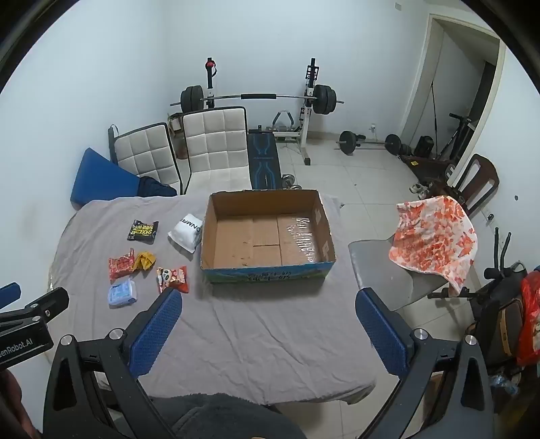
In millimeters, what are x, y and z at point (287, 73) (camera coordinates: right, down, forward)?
(200, -1631, 1736)

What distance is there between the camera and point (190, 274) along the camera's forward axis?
1.874ft

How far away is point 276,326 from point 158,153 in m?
1.165

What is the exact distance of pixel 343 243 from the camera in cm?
65.9

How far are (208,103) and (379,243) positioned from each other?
1916 millimetres

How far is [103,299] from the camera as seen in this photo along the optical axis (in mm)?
483

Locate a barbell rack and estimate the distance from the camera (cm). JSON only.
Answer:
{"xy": [259, 96], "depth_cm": 169.0}

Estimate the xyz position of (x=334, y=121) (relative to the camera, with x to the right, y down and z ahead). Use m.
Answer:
(0.829, -1.350, 2.267)

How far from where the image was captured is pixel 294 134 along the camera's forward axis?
7.389 ft

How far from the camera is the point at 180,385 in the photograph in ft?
1.239

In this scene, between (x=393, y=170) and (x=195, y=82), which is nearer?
(x=195, y=82)

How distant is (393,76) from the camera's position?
1.673 meters

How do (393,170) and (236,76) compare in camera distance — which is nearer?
(236,76)

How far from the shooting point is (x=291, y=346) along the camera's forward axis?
463mm

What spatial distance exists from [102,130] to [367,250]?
64.42 inches

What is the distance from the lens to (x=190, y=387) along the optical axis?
379 millimetres

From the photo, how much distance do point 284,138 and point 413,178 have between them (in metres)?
1.739

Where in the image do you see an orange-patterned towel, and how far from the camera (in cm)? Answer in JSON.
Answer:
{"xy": [435, 240], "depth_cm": 75.1}

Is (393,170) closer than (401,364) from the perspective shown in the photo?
No
